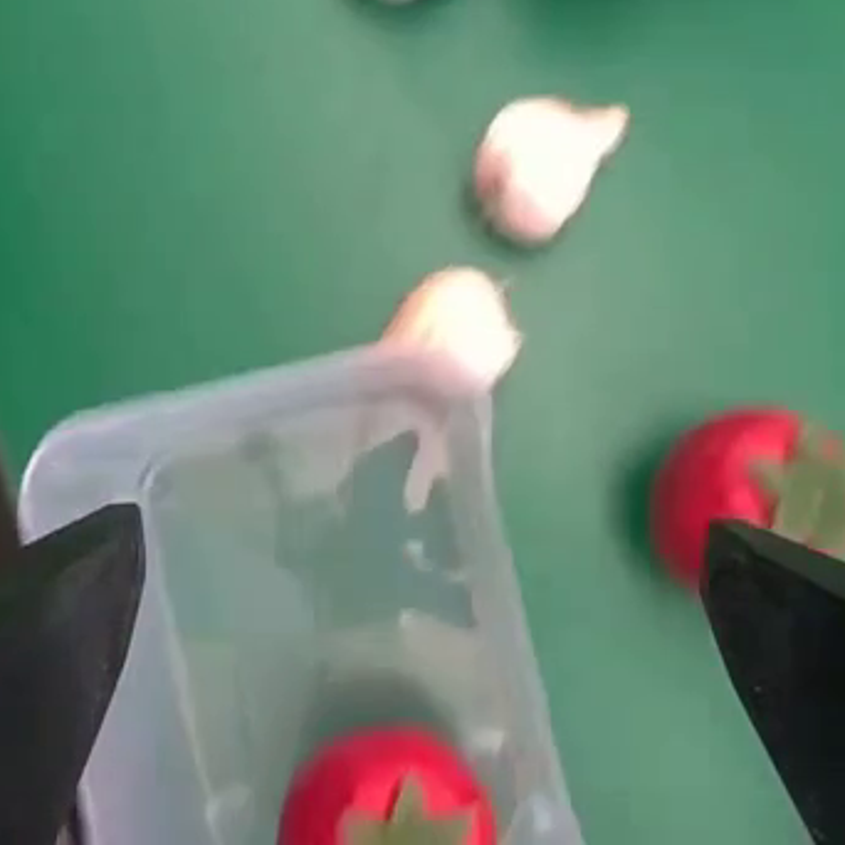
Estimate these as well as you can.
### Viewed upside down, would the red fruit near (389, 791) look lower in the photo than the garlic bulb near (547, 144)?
No

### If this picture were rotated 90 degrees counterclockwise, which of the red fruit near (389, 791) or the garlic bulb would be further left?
The garlic bulb

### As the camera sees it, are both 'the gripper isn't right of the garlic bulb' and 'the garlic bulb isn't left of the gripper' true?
Yes

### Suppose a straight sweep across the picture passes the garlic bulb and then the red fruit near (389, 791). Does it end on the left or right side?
Left

